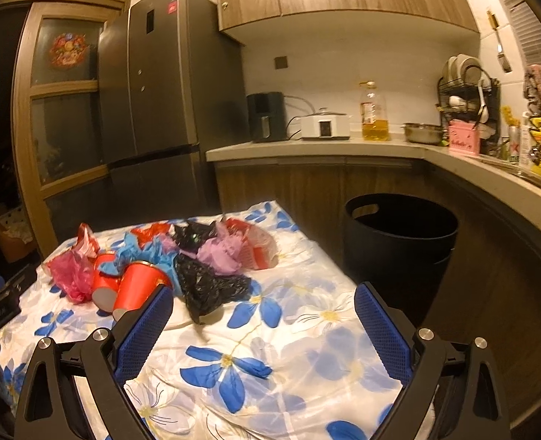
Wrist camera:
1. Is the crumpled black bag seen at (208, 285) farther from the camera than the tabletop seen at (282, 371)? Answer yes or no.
yes
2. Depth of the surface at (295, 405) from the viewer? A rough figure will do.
Maybe 16 centimetres.
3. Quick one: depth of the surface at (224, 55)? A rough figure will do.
Roughly 108 centimetres from the viewpoint.
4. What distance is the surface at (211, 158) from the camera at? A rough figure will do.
It's about 104 centimetres away.
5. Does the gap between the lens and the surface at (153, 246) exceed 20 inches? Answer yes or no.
no
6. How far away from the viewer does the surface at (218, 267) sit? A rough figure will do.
Around 32 centimetres.
